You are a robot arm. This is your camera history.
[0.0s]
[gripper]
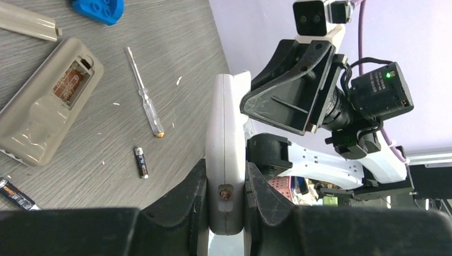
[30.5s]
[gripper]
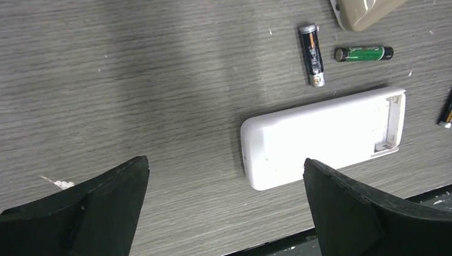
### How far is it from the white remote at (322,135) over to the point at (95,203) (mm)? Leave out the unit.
152

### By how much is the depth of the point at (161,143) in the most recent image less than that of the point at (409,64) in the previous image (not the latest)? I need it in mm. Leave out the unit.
480

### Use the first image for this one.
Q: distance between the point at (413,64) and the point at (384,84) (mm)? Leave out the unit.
466

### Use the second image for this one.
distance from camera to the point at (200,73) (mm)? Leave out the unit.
171

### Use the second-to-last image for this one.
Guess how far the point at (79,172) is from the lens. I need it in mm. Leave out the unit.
272

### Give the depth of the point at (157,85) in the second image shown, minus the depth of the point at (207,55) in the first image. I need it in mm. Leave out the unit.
-452

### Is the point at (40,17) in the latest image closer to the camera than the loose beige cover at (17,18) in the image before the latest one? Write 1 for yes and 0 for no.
1

